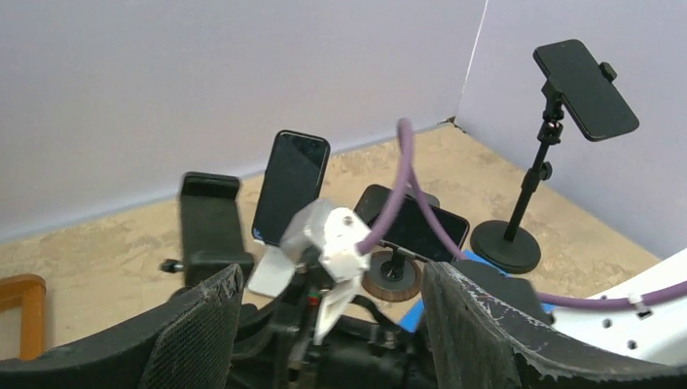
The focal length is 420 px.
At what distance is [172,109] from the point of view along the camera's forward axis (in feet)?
2.107

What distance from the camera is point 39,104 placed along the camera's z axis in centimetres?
54.3

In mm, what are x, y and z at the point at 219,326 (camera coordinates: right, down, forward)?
(-37, 39, 125)

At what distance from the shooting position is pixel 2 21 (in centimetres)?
48.1

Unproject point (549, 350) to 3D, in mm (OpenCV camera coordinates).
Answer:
(38, 29, 75)

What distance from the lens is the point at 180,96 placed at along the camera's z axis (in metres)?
0.638

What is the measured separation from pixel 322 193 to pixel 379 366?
0.501 m

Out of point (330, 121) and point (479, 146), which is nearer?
point (330, 121)

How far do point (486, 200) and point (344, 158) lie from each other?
287 millimetres

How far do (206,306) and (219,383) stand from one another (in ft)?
0.093

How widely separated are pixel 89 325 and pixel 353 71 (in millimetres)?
585

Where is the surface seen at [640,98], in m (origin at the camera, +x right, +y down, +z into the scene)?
(0.512, -0.165, 0.692)

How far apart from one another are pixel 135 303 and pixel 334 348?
0.370 meters

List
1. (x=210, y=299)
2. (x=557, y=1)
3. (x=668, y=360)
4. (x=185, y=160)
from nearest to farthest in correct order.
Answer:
1. (x=210, y=299)
2. (x=668, y=360)
3. (x=185, y=160)
4. (x=557, y=1)

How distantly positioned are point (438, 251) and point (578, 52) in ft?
1.013

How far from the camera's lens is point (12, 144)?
551mm

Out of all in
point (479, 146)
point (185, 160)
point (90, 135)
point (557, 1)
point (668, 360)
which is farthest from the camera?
point (479, 146)

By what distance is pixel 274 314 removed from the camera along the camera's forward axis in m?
0.253

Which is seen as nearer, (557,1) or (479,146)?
(557,1)

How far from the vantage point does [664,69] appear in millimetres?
651

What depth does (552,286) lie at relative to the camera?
614 millimetres

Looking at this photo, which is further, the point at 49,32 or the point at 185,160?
the point at 185,160

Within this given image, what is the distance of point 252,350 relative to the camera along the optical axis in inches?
10.48
